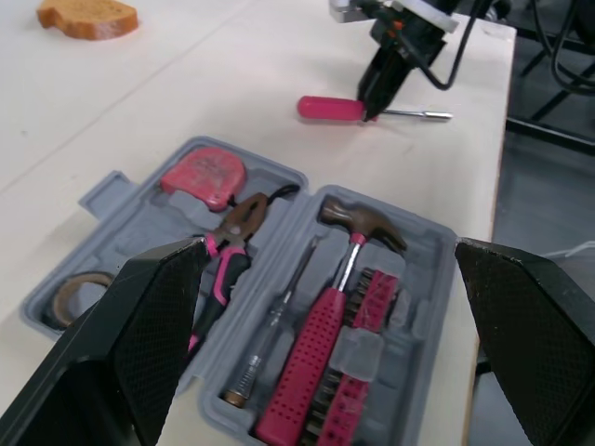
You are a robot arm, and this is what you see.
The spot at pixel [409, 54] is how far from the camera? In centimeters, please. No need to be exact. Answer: 32 centimeters
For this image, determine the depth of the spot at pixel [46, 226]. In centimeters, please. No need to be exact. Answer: 28 centimeters
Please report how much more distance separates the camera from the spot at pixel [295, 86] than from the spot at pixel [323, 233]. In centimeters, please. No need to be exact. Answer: 14 centimeters
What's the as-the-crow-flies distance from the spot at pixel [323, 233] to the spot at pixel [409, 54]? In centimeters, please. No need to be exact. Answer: 18 centimeters
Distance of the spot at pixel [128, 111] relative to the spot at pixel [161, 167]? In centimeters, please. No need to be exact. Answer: 12 centimeters
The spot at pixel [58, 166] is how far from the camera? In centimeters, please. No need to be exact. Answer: 32 centimeters
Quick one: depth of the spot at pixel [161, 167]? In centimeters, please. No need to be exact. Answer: 31 centimeters
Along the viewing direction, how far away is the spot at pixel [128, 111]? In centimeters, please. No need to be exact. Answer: 38 centimeters
